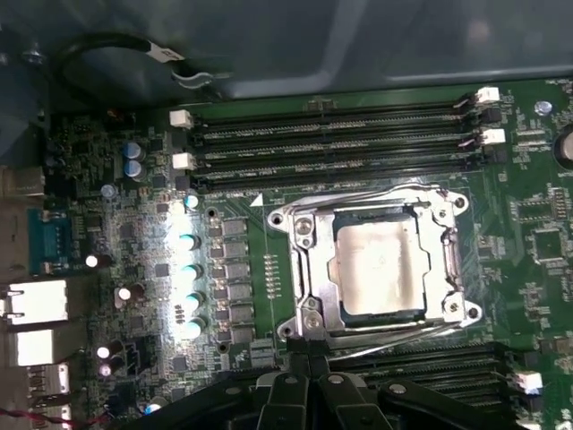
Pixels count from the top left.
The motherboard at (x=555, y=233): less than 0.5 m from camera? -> Yes.
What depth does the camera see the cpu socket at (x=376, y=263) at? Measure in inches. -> Depth: 6.8 in.
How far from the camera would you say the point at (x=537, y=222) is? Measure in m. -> 0.185 m.
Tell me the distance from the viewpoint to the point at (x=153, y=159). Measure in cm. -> It's about 18.1 cm away.
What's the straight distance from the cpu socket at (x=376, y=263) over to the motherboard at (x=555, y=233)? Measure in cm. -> My estimate is 10.0 cm.
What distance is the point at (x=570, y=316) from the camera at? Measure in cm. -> The camera is 18.2 cm from the point at (x=570, y=316).
